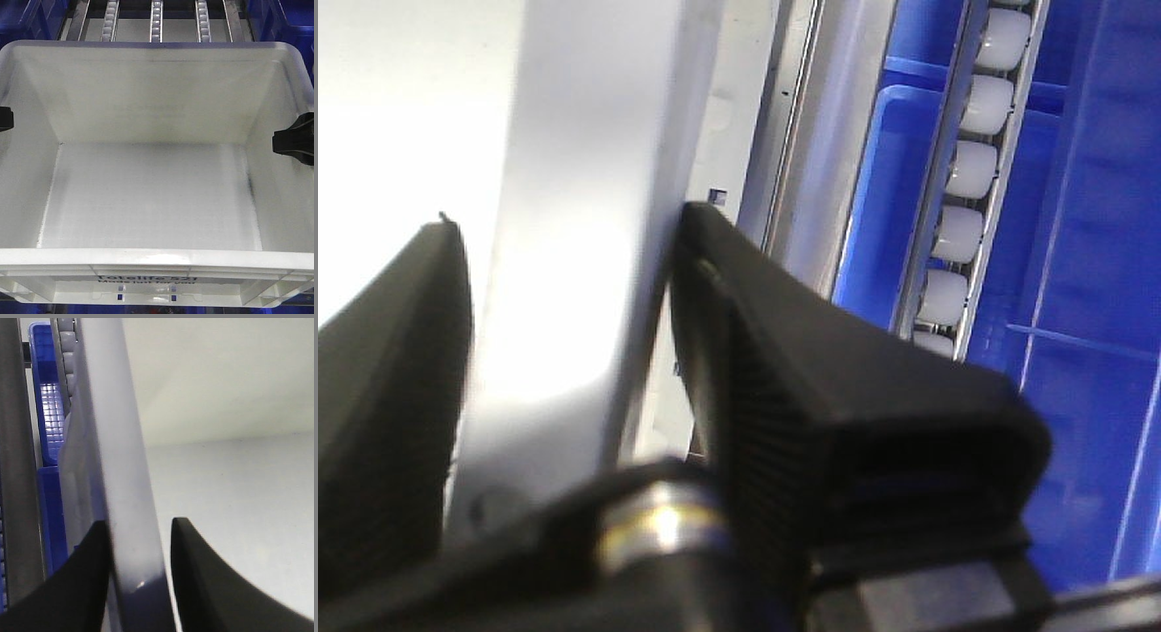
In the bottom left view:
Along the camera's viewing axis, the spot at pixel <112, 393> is 11.1 cm out.
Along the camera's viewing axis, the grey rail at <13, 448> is 35.6 cm out.
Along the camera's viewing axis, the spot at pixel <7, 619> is 6.2 cm out.
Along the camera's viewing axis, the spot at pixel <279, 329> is 19.0 cm out.
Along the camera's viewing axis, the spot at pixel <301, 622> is 6.4 cm out.
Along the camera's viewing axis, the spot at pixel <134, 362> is 18.9 cm out.
